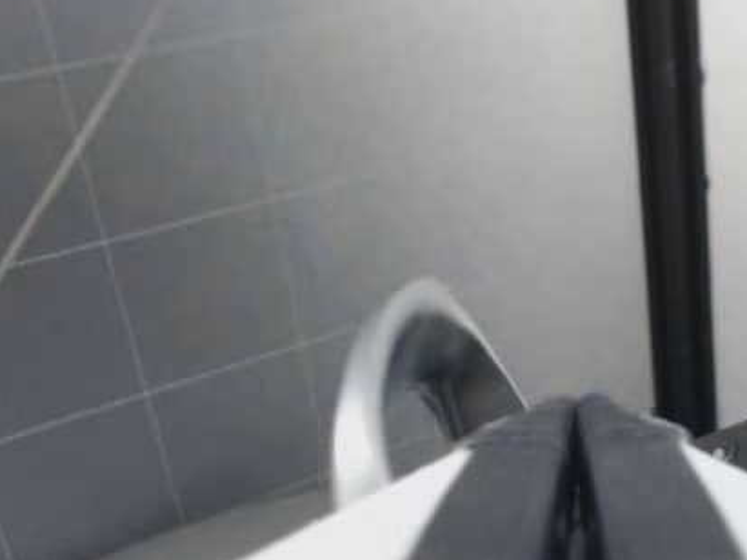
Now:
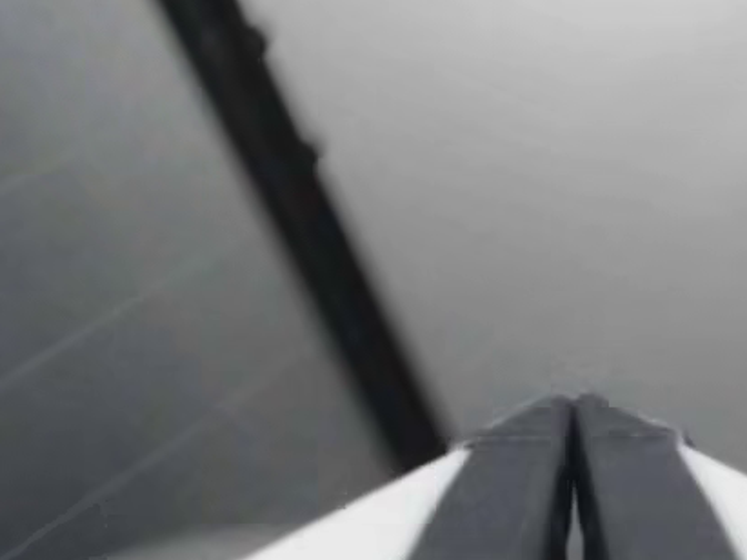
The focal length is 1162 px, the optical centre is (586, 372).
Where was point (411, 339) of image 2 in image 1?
[719, 371]
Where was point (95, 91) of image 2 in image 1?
[560, 89]
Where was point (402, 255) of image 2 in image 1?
[734, 296]
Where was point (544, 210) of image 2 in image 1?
out of view
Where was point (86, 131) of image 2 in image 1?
[544, 119]
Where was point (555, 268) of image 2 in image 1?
out of view
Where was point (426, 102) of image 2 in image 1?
out of view
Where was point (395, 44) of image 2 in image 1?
out of view
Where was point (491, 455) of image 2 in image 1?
on the gripper
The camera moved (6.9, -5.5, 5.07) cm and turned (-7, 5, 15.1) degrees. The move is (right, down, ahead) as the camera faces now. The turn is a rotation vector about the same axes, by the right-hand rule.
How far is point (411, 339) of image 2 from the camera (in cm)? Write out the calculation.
In image 1: (719, 371)
Lens distortion: small
With the camera's turn undone = (719, 371) rotated by (7, -5, -15.1) degrees = (595, 209)
Disparity in x = 595 − 411 = 184 px
Pixels from centre = 595 − 586 = 9 px
Depth = (focal length × move right − pixels from centre × move ahead) / disparity = (1162 × 6.9 − 9 × 5.07) / 184 = (8017.8 − 45.63) / 184 = 7972.17 / 184 = 43.3 cm
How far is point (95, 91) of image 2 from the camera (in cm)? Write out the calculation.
In image 1: (560, 89)
Lens distortion: small
With the camera's turn undone = (560, 89) rotated by (7, -5, -15.1) degrees = (361, -37)
Disparity in x = 361 − 95 = 266 px
Pixels from centre = 361 − 586 = -225 px
Depth = (focal length × move right − pixels from centre × move ahead) / disparity = (1162 × 6.9 − (-225) × 5.07) / 266 = (8017.8 − (-1140.75)) / 266 = 9158.55 / 266 = 34.4 cm
